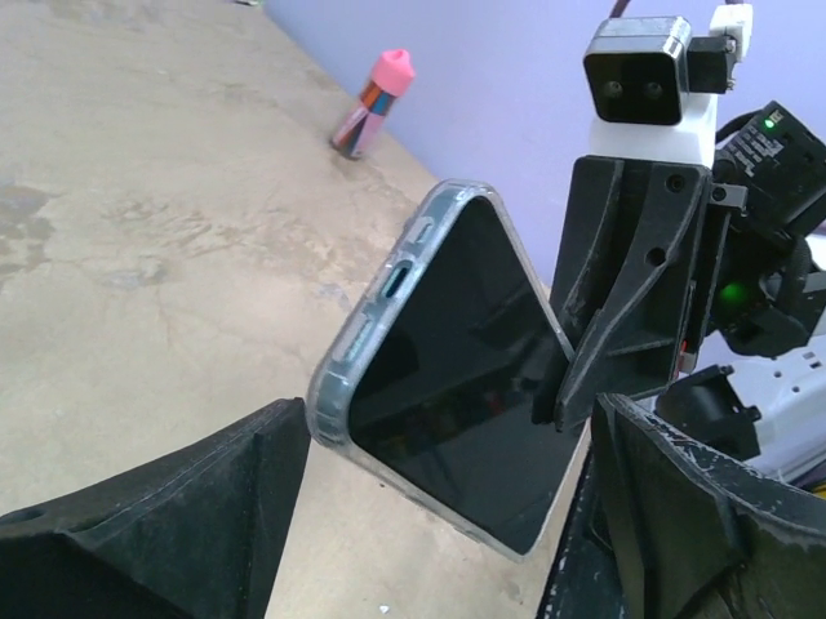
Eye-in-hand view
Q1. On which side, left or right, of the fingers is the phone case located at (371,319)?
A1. Left.

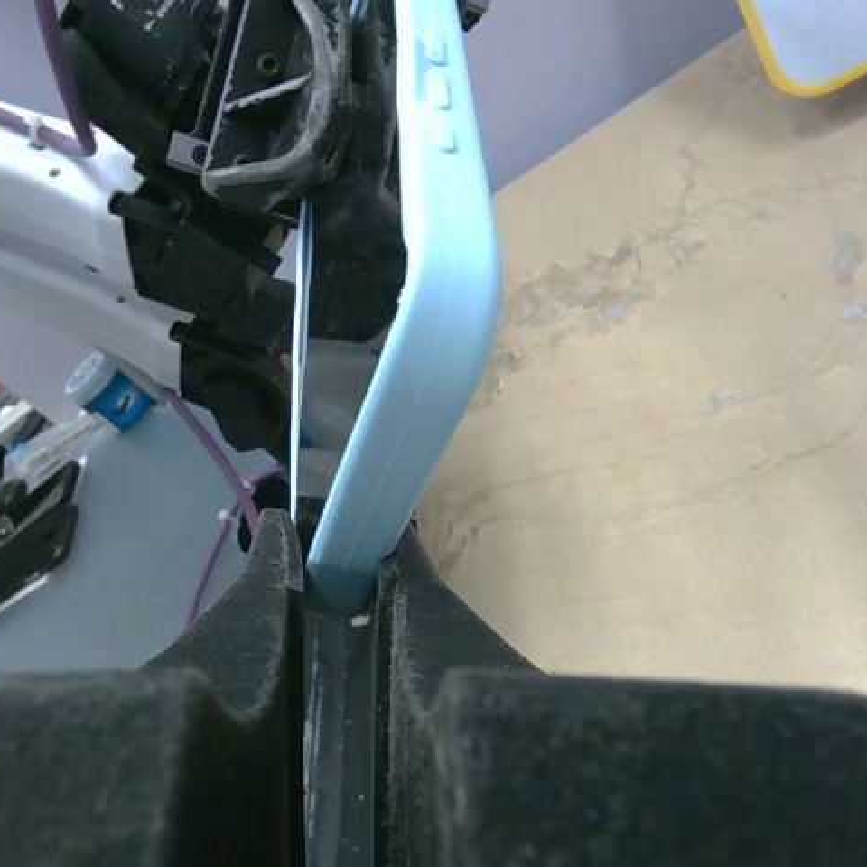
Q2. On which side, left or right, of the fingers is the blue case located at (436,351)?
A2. Right.

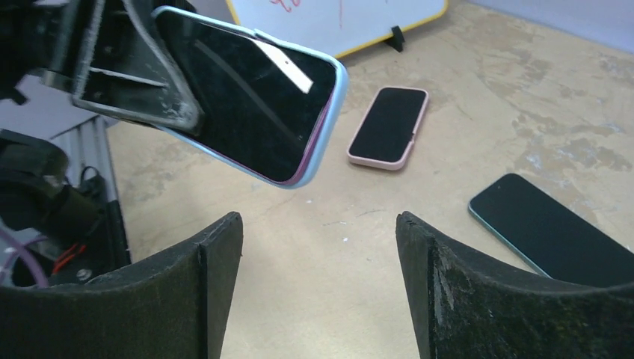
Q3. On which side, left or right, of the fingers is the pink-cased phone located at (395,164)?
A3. Right.

